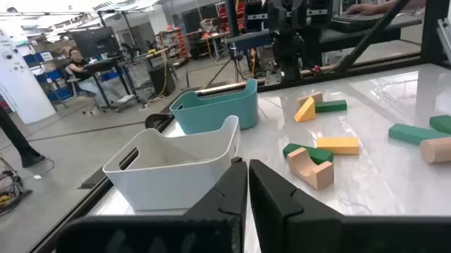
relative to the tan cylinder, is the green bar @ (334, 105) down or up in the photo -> up
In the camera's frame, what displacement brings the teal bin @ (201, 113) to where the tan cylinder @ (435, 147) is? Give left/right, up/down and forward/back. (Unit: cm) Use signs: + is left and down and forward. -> (-32.6, 5.9, -25.3)
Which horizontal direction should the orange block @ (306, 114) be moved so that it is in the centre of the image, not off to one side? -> left
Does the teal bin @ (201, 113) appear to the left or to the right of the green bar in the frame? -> left
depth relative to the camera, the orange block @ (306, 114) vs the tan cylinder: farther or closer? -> farther
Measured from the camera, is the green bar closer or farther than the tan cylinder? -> farther
